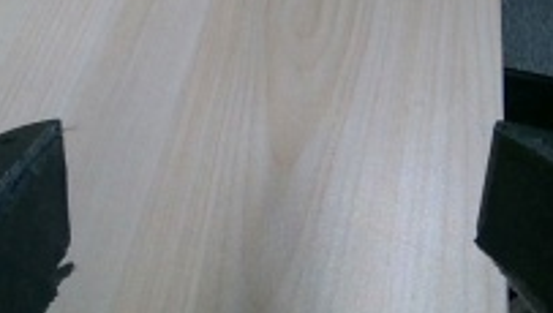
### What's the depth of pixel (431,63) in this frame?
I'd say 21.1 cm.

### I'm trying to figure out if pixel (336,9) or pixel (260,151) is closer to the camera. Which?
Pixel (260,151) is closest.

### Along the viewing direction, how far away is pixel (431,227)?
About 18.2 cm.

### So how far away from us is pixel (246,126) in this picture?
The camera is 18.8 cm from pixel (246,126).

